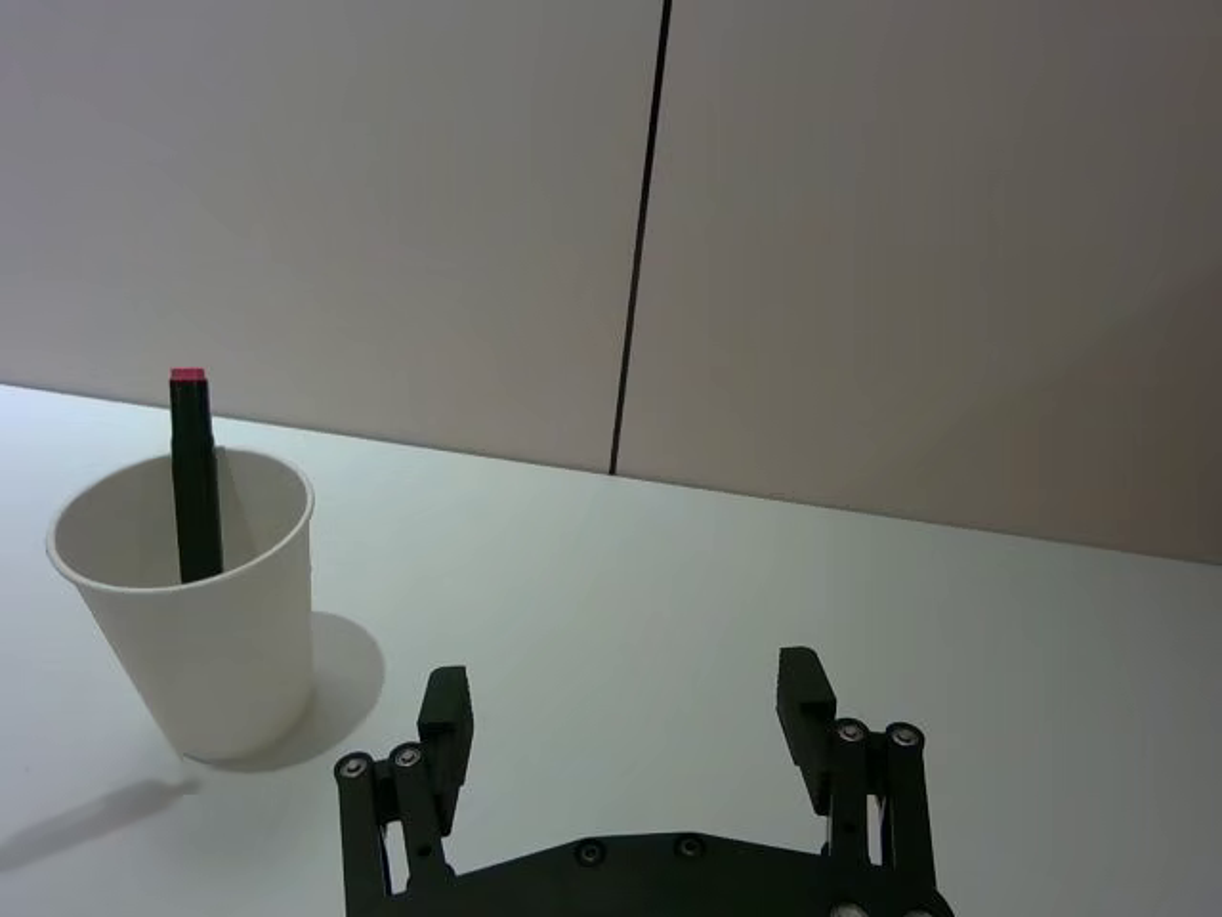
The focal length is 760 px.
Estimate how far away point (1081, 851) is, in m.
0.335
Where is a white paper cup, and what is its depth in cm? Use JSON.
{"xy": [214, 650], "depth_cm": 27.4}
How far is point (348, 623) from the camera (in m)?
0.396
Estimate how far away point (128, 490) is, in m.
0.301
